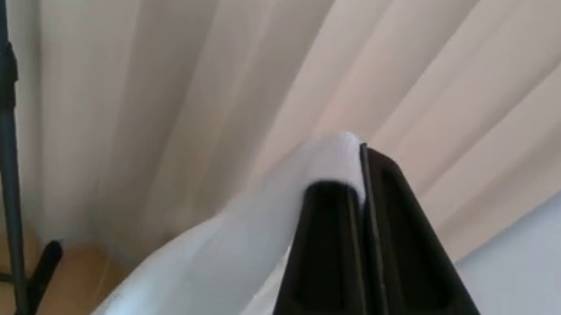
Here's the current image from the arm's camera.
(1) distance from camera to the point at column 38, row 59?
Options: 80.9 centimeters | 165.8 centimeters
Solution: 80.9 centimeters
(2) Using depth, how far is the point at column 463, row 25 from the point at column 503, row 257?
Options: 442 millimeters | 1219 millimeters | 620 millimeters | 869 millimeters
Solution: 620 millimeters
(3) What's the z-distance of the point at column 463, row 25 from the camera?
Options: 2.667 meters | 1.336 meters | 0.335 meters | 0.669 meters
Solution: 0.669 meters
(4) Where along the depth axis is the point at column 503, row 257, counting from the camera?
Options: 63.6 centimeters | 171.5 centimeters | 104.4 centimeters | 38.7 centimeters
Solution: 104.4 centimeters
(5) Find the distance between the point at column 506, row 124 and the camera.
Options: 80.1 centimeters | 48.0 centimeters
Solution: 80.1 centimeters
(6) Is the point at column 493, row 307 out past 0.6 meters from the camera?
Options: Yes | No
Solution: Yes
